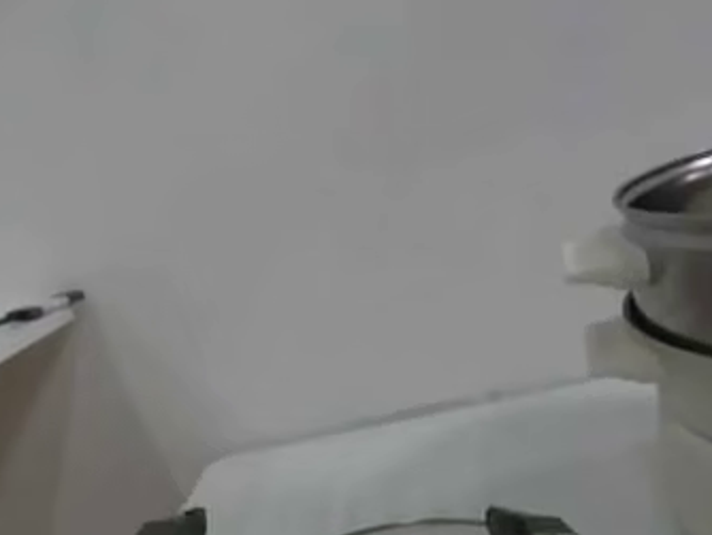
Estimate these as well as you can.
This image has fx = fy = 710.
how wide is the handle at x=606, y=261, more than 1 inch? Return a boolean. True
